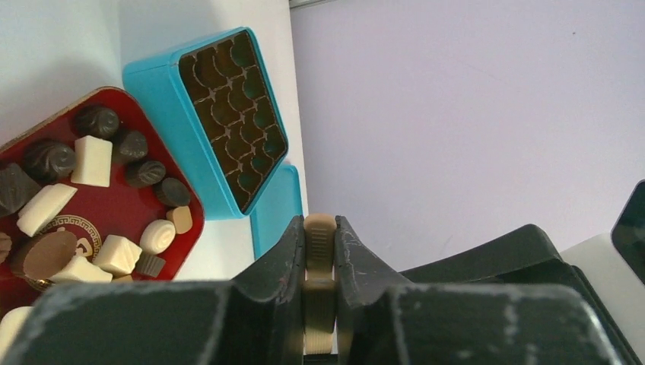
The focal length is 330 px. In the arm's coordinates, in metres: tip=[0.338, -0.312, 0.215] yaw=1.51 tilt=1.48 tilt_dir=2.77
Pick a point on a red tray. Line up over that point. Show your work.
Red tray: at (115, 209)
Where the gripper would land: (36, 244)
Gap right in the picture ≈ 0.061 m
Gap up in the picture ≈ 0.041 m
Picture right, in the arm's axes = (cos(yaw), sin(yaw)) = (cos(1.51), sin(1.51)) = (0.061, 0.998)
Picture up, in the arm's axes = (-sin(yaw), cos(yaw)) = (-0.998, 0.061)
Move = gap right × picture right + gap up × picture up = 0.061 × (0.061, 0.998) + 0.041 × (-0.998, 0.061) = (-0.037, 0.063) m
New position = tip + move = (0.338, -0.312) + (-0.037, 0.063) = (0.301, -0.249) m
Distance to move = √((-0.037)² + 0.063²) = 0.073 m
Lined up before moving (within 0.02 m)? 0.073 ≥ 0.02, so no
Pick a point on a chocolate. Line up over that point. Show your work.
Chocolate: at (144, 171)
Where the gripper would land: (36, 244)
Gap right in the picture ≈ 0.067 m
Gap up in the picture ≈ 0.076 m
Picture right, in the arm's axes = (cos(yaw), sin(yaw)) = (cos(1.51), sin(1.51)) = (0.061, 0.998)
Picture up, in the arm's axes = (-sin(yaw), cos(yaw)) = (-0.998, 0.061)
Move = gap right × picture right + gap up × picture up = 0.067 × (0.061, 0.998) + 0.076 × (-0.998, 0.061) = (-0.072, 0.072) m
New position = tip + move = (0.338, -0.312) + (-0.072, 0.072) = (0.266, -0.240) m
Distance to move = √((-0.072)² + 0.072²) = 0.102 m
Lined up before moving (within 0.02 m)? 0.102 ≥ 0.02, so no
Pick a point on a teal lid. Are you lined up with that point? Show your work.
Teal lid: at (278, 205)
Where the gripper would land: (36, 244)
Gap right in the picture ≈ 0.369 m
Gap up in the picture ≈ 0.134 m
Picture right, in the arm's axes = (cos(yaw), sin(yaw)) = (cos(1.51), sin(1.51)) = (0.061, 0.998)
Picture up, in the arm's axes = (-sin(yaw), cos(yaw)) = (-0.998, 0.061)
Move = gap right × picture right + gap up × picture up = 0.369 × (0.061, 0.998) + 0.134 × (-0.998, 0.061) = (-0.111, 0.376) m
New position = tip + move = (0.338, -0.312) + (-0.111, 0.376) = (0.227, 0.064) m
Distance to move = √((-0.111)² + 0.376²) = 0.392 m
Lined up (within 0.02 m)? 0.392 ≥ 0.02, so no
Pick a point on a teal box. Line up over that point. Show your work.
Teal box: at (198, 85)
Where the gripper would land: (36, 244)
Gap right in the picture ≈ 0.083 m
Gap up in the picture ≈ 0.172 m
Picture right, in the arm's axes = (cos(yaw), sin(yaw)) = (cos(1.51), sin(1.51)) = (0.061, 0.998)
Picture up, in the arm's axes = (-sin(yaw), cos(yaw)) = (-0.998, 0.061)
Move = gap right × picture right + gap up × picture up = 0.083 × (0.061, 0.998) + 0.172 × (-0.998, 0.061) = (-0.167, 0.093) m
New position = tip + move = (0.338, -0.312) + (-0.167, 0.093) = (0.171, -0.219) m
Distance to move = √((-0.167)² + 0.093²) = 0.191 m
Lined up before moving (within 0.02 m)? 0.191 ≥ 0.02, so no
